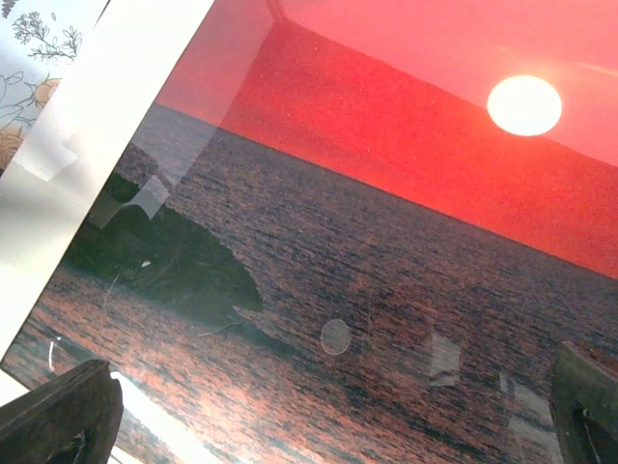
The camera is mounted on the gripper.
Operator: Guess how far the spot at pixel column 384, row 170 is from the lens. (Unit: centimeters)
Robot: 16.6
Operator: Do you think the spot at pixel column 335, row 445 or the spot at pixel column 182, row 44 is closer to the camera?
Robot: spot at pixel column 335, row 445
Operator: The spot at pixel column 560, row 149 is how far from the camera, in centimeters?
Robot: 15.4
